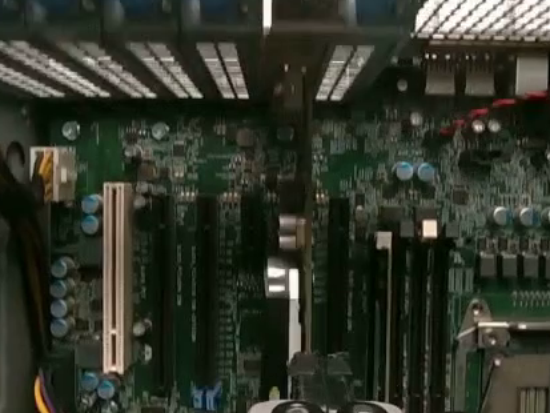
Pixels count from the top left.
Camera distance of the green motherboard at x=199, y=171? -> 250 mm.
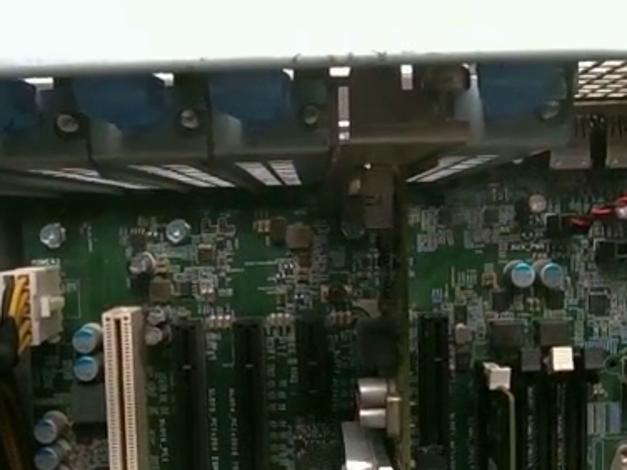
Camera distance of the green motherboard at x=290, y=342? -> 223 mm.
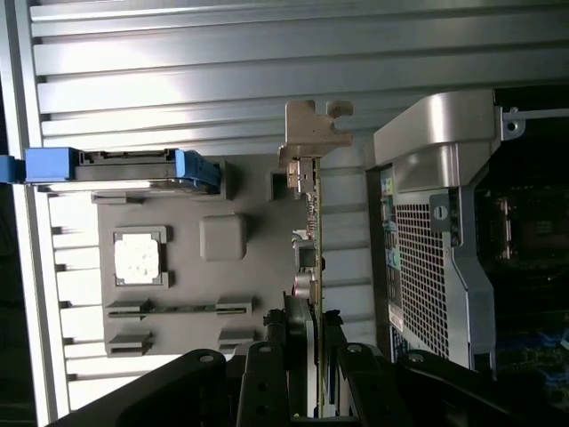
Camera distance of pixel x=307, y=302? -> 157 mm.
